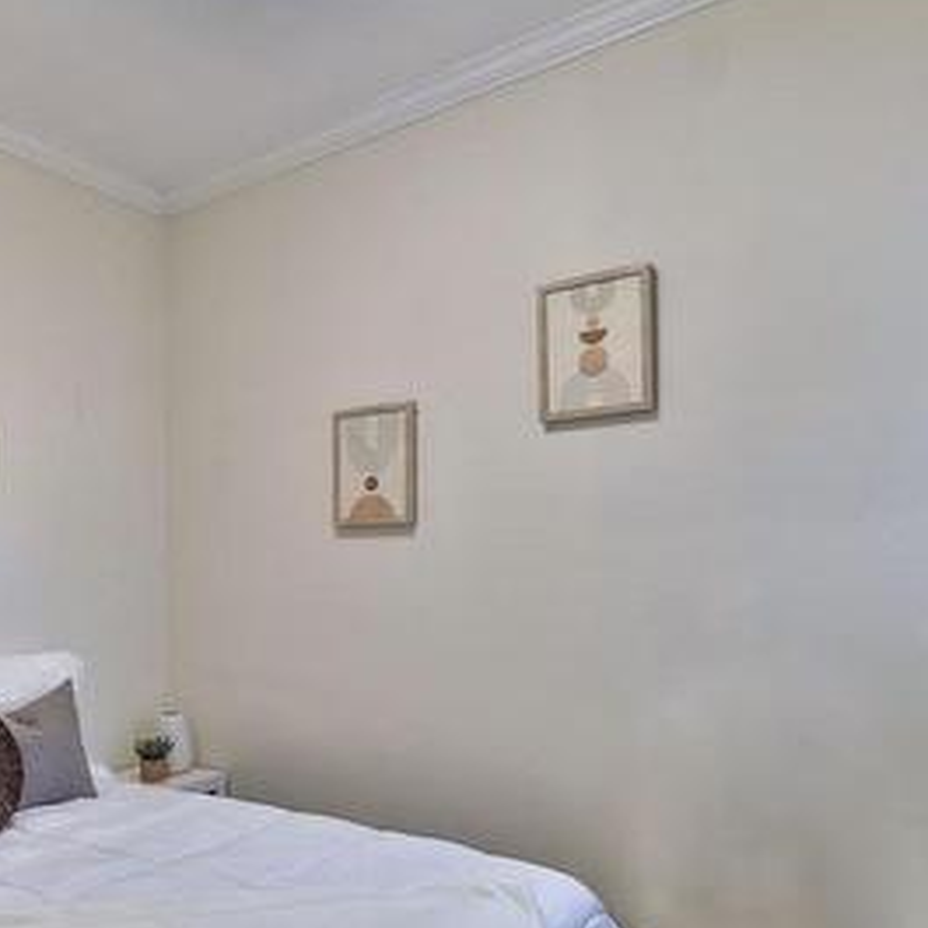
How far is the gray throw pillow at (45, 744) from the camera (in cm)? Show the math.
Edge pixels: (63, 680), (87, 798)
True size ≈ 34.4 cm
Apparent size = √((87 − 63)² + (798 − 680)²) = 120 px
Focal length ≈ 850 px
Depth = focal length × true size ÷ apparent size = 850 × 34.4 ÷ 120 = 243.7 cm
